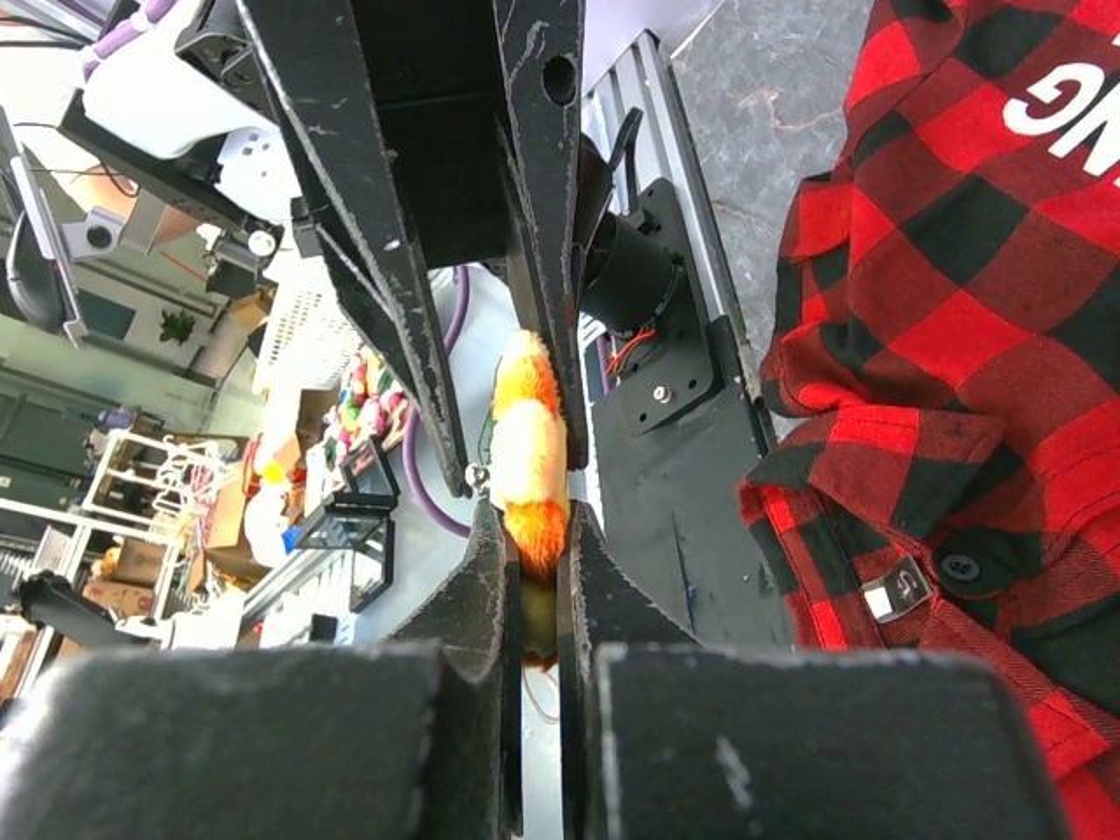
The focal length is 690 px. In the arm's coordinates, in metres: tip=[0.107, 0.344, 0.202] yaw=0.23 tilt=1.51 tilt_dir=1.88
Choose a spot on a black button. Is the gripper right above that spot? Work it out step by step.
Black button: at (958, 567)
Spot straight below the gripper: (929, 664)
Error right in the picture ≈ 0.025 m
Error up in the picture ≈ 0.025 m
Picture right, in the arm's axes = (cos(yaw), sin(yaw)) = (cos(0.23), sin(0.23)) = (0.974, 0.228)
Picture up, in the arm's axes = (-sin(yaw), cos(yaw)) = (-0.228, 0.974)
Move = error right × picture right + error up × picture up = 0.025 × (0.974, 0.228) + 0.025 × (-0.228, 0.974) = (0.019, 0.030) m
Goal = tip + move = (0.107, 0.344) + (0.019, 0.030) = (0.126, 0.374) m
Length of the move = √(0.019² + 0.030²) = 0.036 m
Lined up (within 0.02 m)? 0.036 ≥ 0.02, so no
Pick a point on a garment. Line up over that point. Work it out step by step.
Garment: at (947, 345)
Spot straight below the gripper: (929, 664)
Error right in the picture ≈ 0.050 m
Error up in the picture ≈ 0.113 m
Picture right, in the arm's axes = (cos(yaw), sin(yaw)) = (cos(0.23), sin(0.23)) = (0.974, 0.228)
Picture up, in the arm's axes = (-sin(yaw), cos(yaw)) = (-0.228, 0.974)
Move = error right × picture right + error up × picture up = 0.050 × (0.974, 0.228) + 0.113 × (-0.228, 0.974) = (0.023, 0.121) m
Goal = tip + move = (0.107, 0.344) + (0.023, 0.121) = (0.130, 0.465) m
Length of the move = √(0.023² + 0.121²) = 0.123 m
Lined up before moving (within 0.02 m)? 0.123 ≥ 0.02, so no
